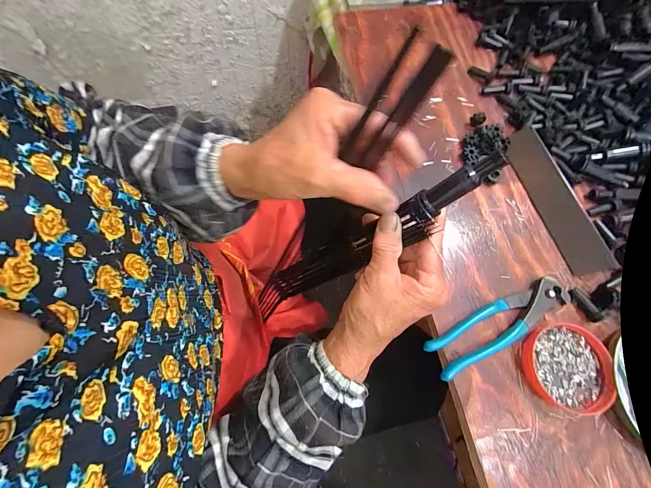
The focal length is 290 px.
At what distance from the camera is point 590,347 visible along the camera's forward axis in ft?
0.952

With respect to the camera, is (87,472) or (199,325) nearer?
(87,472)

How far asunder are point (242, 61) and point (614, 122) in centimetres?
77.9

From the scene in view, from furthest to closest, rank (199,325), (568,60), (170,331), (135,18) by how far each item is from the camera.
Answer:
1. (135,18)
2. (568,60)
3. (199,325)
4. (170,331)

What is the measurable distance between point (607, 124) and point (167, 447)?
23.60 inches

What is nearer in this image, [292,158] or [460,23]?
[292,158]

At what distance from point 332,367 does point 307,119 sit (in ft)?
0.634

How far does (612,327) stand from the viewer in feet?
1.013

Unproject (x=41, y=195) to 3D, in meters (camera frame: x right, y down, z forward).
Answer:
(-0.160, -0.027, 0.162)

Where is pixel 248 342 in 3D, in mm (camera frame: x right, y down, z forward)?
(-100, 128, 375)

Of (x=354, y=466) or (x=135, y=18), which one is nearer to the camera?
(x=135, y=18)

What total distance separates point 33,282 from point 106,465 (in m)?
0.101

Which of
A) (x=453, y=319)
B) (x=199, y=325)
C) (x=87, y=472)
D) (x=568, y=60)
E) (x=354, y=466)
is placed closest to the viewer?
(x=87, y=472)

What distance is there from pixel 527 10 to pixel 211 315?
63.5 centimetres

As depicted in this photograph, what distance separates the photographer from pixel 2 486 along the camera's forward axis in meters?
0.114

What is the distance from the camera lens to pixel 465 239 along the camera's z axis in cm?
33.3

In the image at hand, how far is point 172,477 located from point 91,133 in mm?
274

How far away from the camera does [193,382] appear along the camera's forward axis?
224 millimetres

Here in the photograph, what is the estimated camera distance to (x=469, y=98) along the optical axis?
41.4cm

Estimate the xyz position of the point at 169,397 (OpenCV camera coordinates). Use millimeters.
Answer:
(-107, 105, 197)

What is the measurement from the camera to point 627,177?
1.189ft

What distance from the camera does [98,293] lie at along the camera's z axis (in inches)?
6.73

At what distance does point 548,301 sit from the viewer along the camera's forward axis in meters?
0.302
